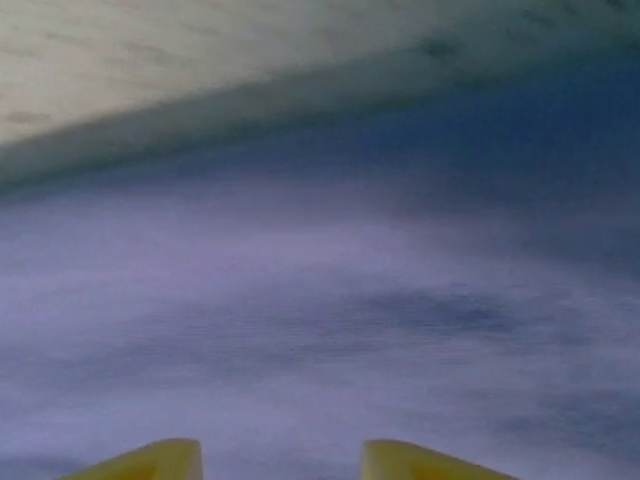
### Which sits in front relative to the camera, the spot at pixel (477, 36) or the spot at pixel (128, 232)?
The spot at pixel (477, 36).

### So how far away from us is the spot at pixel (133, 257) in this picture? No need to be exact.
140 millimetres.

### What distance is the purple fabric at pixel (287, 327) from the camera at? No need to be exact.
134 millimetres.

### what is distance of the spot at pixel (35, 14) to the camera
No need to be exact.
126 millimetres.

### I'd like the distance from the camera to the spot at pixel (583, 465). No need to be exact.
126 millimetres.

